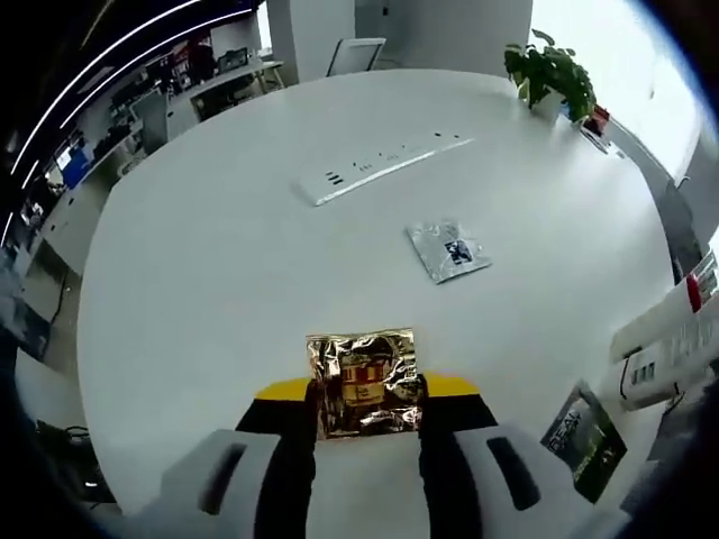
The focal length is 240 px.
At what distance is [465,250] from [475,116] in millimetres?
414

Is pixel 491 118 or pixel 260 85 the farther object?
pixel 260 85

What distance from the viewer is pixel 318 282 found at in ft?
0.633

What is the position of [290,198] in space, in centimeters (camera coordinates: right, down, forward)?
(-8.4, -7.9, 25.1)

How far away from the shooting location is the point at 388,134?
332 millimetres

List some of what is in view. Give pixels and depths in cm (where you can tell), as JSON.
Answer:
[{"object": "silver sachet", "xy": [448, 249], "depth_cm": 20.7}, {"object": "white round table", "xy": [226, 247], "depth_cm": 21.6}, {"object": "gold foil sachet", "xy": [362, 380], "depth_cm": 11.5}, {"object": "white power strip", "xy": [382, 166], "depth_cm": 27.9}, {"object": "potted plant", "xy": [551, 74]}]

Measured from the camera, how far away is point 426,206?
0.783 ft

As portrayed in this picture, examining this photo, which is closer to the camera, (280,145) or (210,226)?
(210,226)

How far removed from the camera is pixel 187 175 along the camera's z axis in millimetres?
308

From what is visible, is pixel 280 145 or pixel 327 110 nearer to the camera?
pixel 280 145

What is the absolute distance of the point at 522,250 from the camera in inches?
8.15

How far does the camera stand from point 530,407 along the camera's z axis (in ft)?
0.420

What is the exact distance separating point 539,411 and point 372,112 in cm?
50.6

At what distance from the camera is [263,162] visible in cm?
30.0

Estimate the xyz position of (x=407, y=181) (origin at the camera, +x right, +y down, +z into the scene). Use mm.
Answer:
(49, -102, 262)

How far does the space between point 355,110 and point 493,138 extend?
0.273 meters

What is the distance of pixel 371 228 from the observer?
223 mm

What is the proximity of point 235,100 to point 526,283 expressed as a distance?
3309mm
